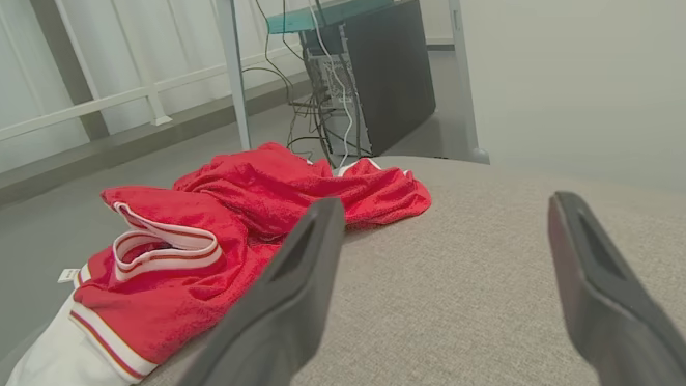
Does the camera see the spot at <28, 258> at a greater distance than the spot at <133, 31>? Reply YES or NO.
NO
I need the actual distance from the spot at <642, 336> to the spot at <187, 128>, not the on-screen one.
2.54 m
Okay, the spot at <187, 128> versus the spot at <129, 264>: which one's closer to the camera?
the spot at <129, 264>
distance camera the spot at <642, 336>
0.07 m
